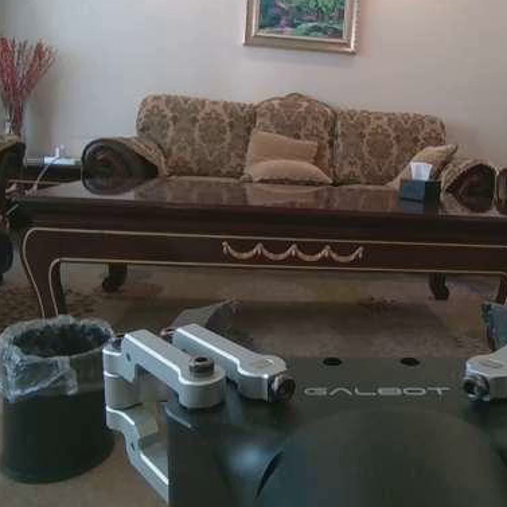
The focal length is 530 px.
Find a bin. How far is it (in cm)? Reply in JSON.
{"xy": [54, 396], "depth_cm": 104.3}
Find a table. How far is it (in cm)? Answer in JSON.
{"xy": [273, 234], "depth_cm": 170.8}
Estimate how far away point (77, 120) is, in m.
3.645
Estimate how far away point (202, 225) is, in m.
1.675
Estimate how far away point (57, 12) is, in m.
3.563
